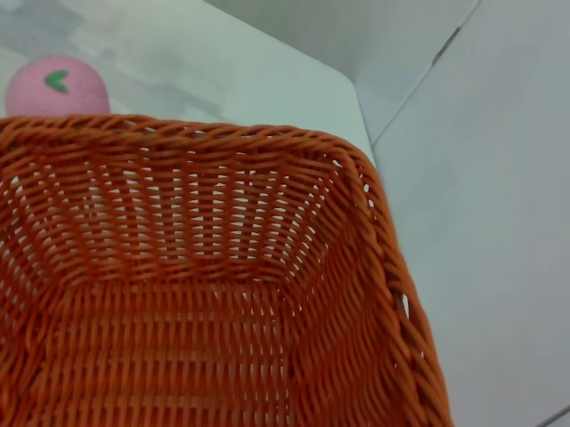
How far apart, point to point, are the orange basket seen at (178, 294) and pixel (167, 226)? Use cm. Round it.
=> 5cm.
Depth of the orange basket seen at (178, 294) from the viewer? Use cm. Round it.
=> 35cm.
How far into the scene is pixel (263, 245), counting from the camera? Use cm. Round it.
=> 35cm.
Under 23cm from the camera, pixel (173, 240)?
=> Nope.
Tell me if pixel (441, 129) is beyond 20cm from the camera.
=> Yep.
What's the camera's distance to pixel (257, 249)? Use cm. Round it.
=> 36cm.
